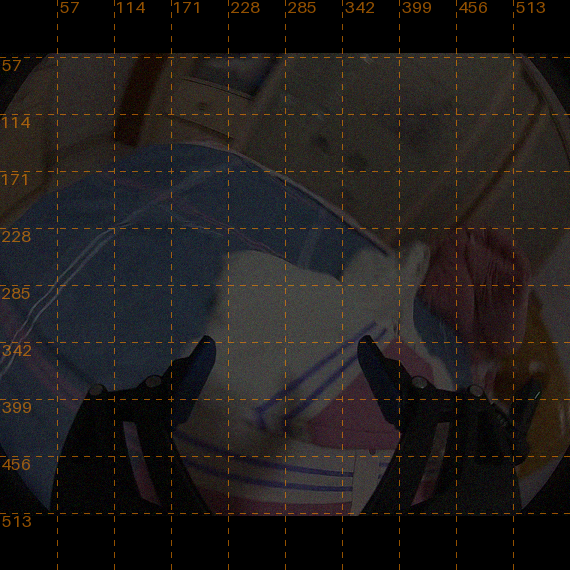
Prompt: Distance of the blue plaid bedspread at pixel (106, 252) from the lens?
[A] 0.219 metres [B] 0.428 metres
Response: A

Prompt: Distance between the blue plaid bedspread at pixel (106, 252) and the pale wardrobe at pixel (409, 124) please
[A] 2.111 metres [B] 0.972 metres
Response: B

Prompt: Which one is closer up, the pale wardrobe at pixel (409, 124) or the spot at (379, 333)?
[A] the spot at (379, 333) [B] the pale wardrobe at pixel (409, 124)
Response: A

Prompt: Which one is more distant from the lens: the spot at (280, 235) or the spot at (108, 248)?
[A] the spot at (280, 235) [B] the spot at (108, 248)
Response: A

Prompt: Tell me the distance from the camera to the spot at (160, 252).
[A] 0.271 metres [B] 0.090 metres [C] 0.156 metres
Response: A

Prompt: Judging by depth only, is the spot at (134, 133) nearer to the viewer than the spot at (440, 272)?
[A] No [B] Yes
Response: A

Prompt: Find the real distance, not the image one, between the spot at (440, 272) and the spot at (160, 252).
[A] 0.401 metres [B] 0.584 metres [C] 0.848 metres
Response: C

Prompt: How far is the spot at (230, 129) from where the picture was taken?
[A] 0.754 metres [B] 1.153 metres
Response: A

